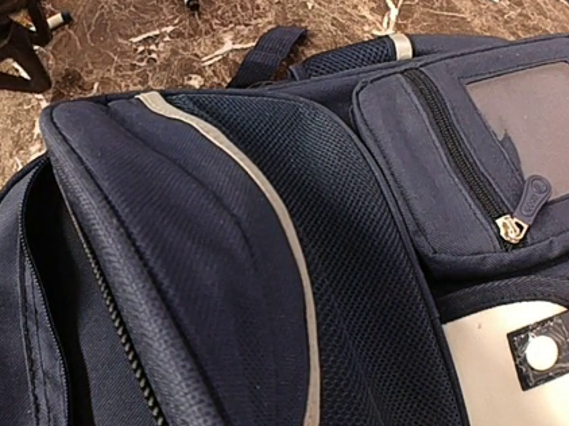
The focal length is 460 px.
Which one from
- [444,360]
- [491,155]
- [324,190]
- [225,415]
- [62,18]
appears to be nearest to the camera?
[225,415]

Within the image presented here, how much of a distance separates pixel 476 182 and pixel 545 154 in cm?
4.6

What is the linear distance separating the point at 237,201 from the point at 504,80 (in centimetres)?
18.3

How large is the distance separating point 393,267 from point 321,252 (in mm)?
27

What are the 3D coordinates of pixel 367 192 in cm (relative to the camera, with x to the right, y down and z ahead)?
(3.2, -0.8, 17.8)

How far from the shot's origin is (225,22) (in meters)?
0.361

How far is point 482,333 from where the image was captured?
0.563 feet

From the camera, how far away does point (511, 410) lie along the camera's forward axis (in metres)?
0.156

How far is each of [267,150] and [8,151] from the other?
251 mm

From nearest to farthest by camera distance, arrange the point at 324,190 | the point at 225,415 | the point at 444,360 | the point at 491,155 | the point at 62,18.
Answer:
the point at 225,415 → the point at 444,360 → the point at 324,190 → the point at 491,155 → the point at 62,18

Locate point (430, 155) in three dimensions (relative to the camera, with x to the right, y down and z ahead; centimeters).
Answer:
(6.9, -2.7, 21.0)

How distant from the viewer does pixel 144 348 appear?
2.95 inches

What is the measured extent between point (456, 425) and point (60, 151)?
14.7 centimetres

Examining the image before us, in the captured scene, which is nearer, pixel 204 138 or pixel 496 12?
pixel 204 138

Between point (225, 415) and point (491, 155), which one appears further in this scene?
point (491, 155)

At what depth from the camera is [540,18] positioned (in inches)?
14.46

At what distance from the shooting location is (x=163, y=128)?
15.3cm

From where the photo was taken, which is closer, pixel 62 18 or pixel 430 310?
pixel 430 310

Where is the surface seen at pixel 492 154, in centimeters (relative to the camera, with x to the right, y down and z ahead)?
(10.1, -2.9, 20.8)

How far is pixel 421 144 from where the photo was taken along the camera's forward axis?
21.3cm

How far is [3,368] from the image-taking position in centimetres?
14.7

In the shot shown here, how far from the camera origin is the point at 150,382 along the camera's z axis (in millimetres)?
74

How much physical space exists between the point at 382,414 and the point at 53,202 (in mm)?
148
